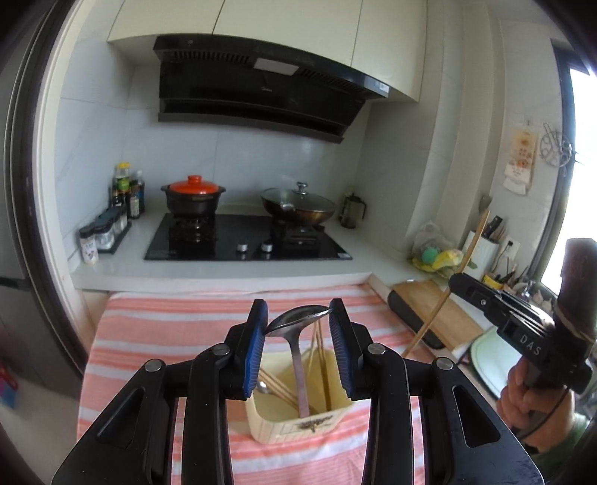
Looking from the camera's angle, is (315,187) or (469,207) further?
(315,187)

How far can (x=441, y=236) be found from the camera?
871 millimetres

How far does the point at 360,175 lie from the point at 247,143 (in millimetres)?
640

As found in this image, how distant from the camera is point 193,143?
0.922m

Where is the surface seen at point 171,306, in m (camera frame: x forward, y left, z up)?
(0.538, 0.335, -0.160)

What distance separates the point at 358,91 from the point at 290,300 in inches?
33.85

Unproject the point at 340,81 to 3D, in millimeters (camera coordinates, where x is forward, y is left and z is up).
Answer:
(714, -173, 639)

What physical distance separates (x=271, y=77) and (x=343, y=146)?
1.924 feet

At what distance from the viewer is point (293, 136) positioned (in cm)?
106.8

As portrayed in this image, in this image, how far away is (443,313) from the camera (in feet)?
1.969

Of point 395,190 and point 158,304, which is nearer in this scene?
point 158,304

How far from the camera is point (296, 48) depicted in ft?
1.822

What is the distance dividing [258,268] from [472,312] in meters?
0.818

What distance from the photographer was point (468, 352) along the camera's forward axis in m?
0.456

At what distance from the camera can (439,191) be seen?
2.938 ft

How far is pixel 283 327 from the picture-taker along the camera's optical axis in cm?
11.7

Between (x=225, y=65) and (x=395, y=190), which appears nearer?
(x=225, y=65)
